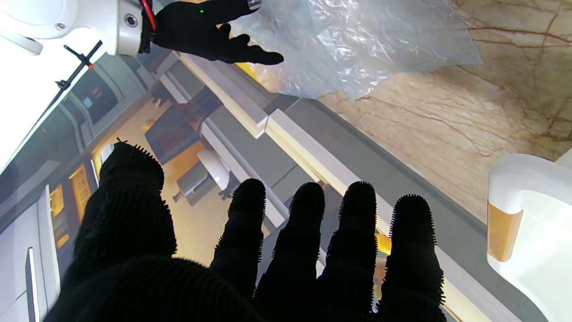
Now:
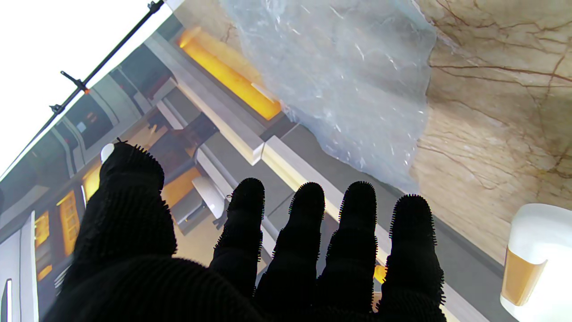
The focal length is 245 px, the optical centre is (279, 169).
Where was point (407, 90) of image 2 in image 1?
[408, 56]
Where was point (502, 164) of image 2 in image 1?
[498, 130]
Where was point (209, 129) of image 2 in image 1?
[213, 102]
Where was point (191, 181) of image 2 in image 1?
[197, 154]
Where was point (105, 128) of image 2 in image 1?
[110, 103]
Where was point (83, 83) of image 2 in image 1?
[86, 58]
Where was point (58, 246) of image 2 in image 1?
[73, 217]
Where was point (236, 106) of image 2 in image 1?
[240, 79]
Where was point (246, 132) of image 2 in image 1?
[250, 106]
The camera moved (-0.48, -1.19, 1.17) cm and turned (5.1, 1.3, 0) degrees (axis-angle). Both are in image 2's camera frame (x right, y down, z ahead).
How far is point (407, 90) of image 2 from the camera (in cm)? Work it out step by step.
In image 1: (408, 56)
Lens distortion: small
Without the rotation = (408, 56) rotated by (-5.1, -1.3, 0) degrees = (397, 83)
Disparity in x = 397 - 407 = -10 px
Pixels from centre = 397 - 279 = 118 px
Depth = (focal length × move right - pixels from centre × move ahead) / disparity = (245 × (-0.48) - 118 × 1.17) / (-10) = (-117.6 - 138.06) / (-10) = -255.66 / (-10) = 25.6 cm
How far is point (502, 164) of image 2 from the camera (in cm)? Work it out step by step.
In image 1: (498, 130)
Lens distortion: small
Without the rotation = (498, 130) rotated by (-5.1, -1.3, 0) degrees = (486, 153)
Disparity in x = 486 - 502 = -16 px
Pixels from centre = 486 - 279 = 207 px
Depth = (focal length × move right - pixels from centre × move ahead) / disparity = (245 × (-0.48) - 207 × 1.17) / (-16) = (-117.6 - 242.19) / (-16) = -359.79 / (-16) = 22.5 cm
